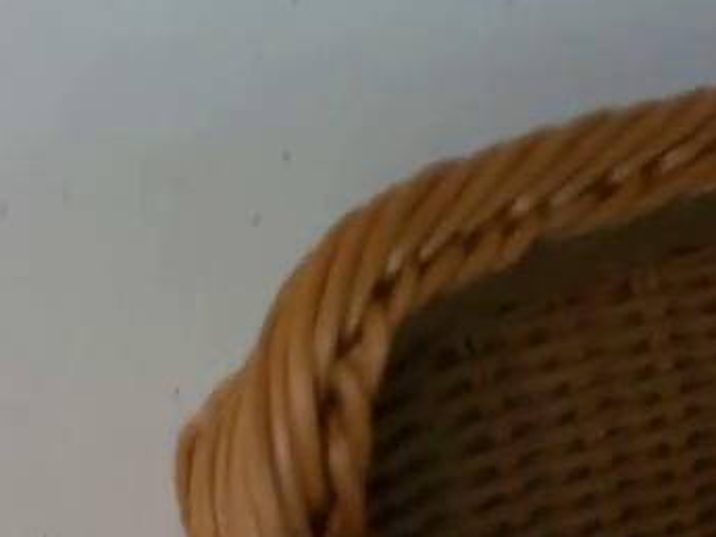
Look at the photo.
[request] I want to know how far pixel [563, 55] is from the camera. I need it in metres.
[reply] Roughly 0.245m.
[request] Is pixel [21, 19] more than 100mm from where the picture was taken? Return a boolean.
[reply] true
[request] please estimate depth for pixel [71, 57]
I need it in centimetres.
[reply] It's roughly 19.8cm from the lens.
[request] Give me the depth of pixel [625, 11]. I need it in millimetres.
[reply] Its depth is about 254mm.
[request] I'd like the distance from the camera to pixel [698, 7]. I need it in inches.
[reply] It's 10.4in away.
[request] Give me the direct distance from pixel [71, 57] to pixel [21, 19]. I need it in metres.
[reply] Straight line: 0.009m.
